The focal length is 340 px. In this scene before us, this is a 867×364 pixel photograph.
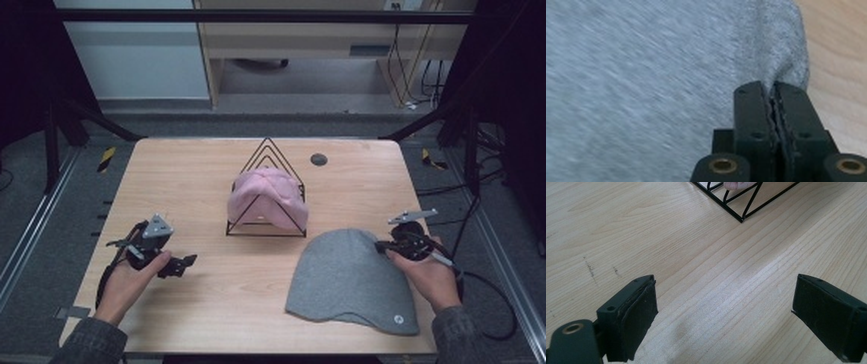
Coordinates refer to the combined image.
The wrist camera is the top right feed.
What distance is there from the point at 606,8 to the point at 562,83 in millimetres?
39

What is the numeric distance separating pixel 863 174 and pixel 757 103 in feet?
0.119

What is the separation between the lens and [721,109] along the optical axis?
0.414 ft

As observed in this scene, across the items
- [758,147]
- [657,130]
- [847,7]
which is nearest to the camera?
[758,147]

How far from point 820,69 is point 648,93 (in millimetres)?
73

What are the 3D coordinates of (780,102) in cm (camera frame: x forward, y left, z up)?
(9.5, -2.1, -0.3)

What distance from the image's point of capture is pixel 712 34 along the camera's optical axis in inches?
5.64

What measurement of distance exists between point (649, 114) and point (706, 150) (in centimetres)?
3.3

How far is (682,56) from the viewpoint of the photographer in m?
0.142

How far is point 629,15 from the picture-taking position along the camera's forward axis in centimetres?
16.0

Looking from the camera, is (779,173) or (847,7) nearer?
(779,173)

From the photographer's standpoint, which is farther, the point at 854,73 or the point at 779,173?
the point at 854,73

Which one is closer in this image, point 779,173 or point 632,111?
point 779,173

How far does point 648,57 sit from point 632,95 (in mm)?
18

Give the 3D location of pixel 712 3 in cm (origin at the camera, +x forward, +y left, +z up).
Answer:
(15.4, -0.3, 3.9)

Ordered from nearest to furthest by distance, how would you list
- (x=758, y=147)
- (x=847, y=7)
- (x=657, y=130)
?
(x=758, y=147)
(x=657, y=130)
(x=847, y=7)

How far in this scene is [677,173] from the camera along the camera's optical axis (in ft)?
0.381

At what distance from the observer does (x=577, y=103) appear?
0.493 ft

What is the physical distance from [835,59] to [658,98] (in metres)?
0.076

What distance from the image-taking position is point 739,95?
0.329 feet

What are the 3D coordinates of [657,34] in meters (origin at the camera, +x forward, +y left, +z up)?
(0.155, 0.021, 0.025)

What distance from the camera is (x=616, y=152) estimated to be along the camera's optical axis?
0.140m

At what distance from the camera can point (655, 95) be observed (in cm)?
14.0
